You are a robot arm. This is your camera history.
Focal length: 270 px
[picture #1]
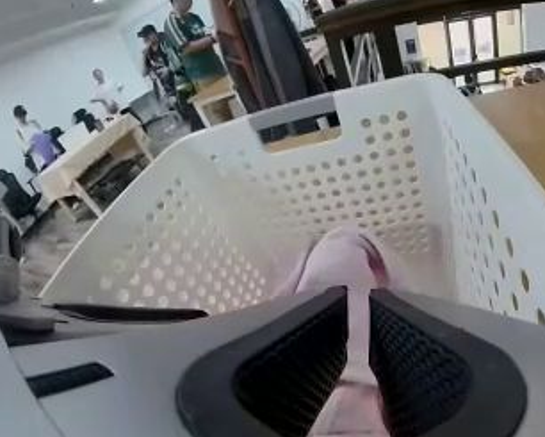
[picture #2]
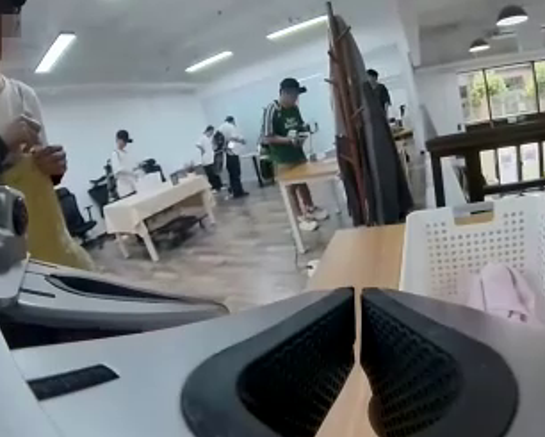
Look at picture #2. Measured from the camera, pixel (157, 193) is 3452 millimeters away.
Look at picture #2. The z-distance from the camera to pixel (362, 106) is 1143 millimeters.
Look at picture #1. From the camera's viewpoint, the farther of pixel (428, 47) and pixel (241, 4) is pixel (428, 47).
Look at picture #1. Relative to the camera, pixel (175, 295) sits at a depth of 233 millimeters.
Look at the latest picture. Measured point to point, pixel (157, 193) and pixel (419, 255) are 3465 millimeters apart.
